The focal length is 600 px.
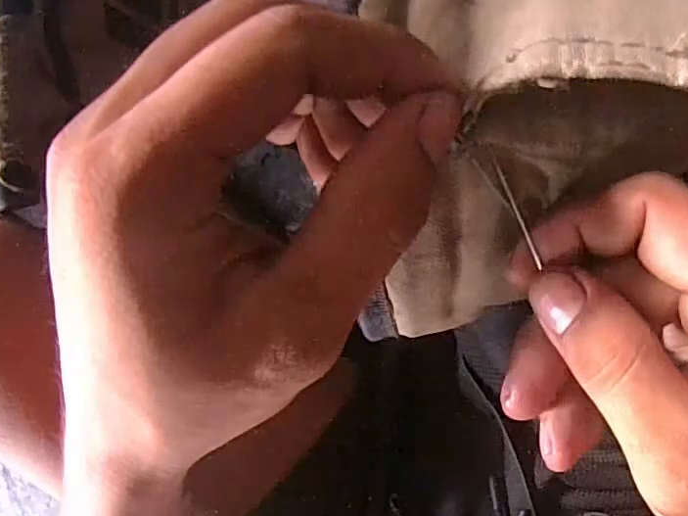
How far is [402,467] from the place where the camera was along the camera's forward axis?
0.33 m

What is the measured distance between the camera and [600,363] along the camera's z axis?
130 millimetres

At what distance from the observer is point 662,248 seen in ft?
0.42

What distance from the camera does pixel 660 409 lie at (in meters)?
0.12
